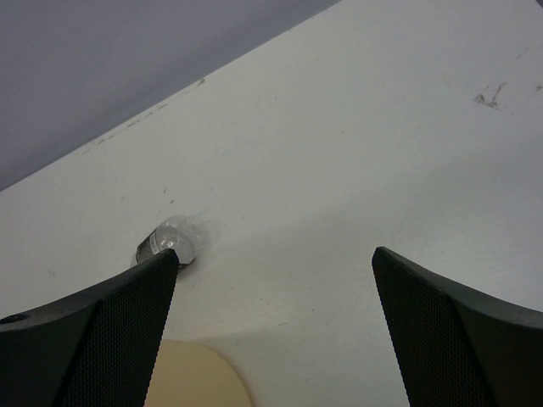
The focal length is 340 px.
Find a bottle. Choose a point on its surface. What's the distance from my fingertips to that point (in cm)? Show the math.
Where the fingertips would meet: pixel (275, 249), depth ≈ 14.9 cm
Bottle: pixel (176, 233), depth ≈ 41.2 cm
Forward = object depth - fingertip depth = 41.2 - 14.9 = 26.3 cm
Right of the fingertips ≈ -12.5 cm
Down from the fingertips ≈ 1.3 cm
Distance = √(forward² + right² + down²) = √(26.3² + (-12.5)² + 1.3²) = 29.1 cm
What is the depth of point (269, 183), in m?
0.449
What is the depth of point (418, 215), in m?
0.361
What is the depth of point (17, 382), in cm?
6.0
